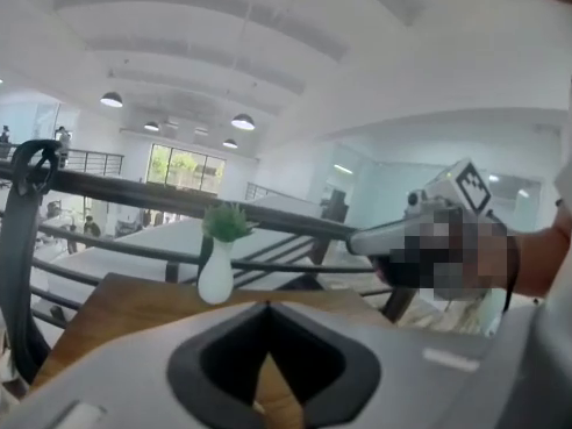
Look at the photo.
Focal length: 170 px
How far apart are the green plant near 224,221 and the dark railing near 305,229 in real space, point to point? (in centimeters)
38.4 cm
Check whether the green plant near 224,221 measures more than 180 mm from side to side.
No
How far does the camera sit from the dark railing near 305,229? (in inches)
27.9 in
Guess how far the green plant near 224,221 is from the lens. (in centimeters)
43.7 cm
